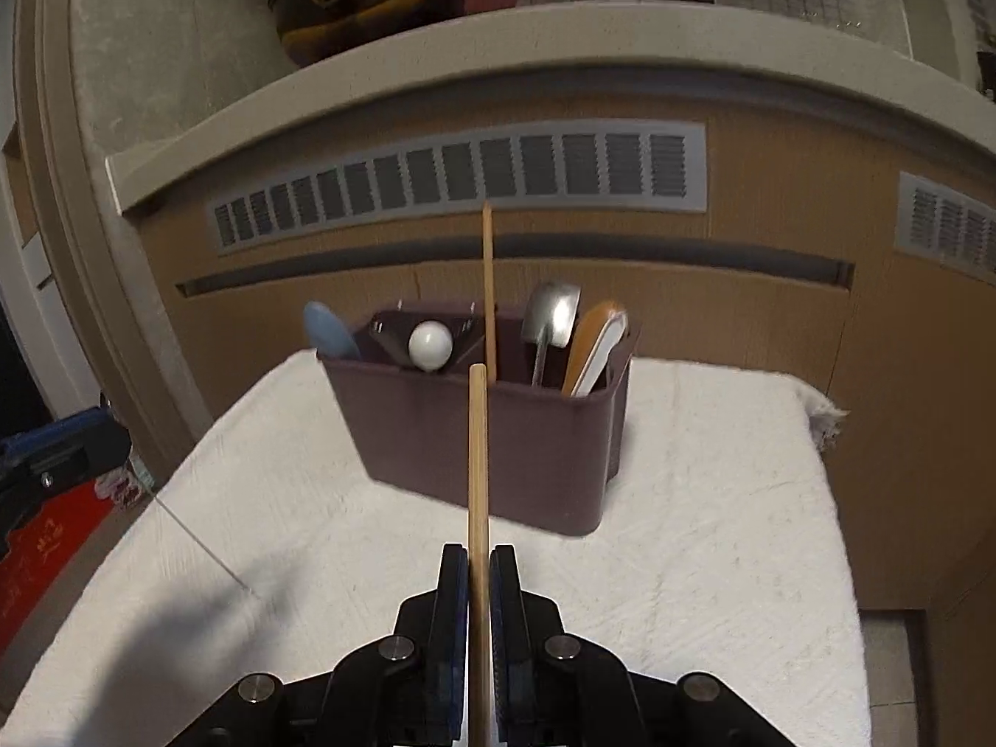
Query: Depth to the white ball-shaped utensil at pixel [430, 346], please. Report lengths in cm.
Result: about 22 cm
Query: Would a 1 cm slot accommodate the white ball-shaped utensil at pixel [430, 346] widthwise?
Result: no
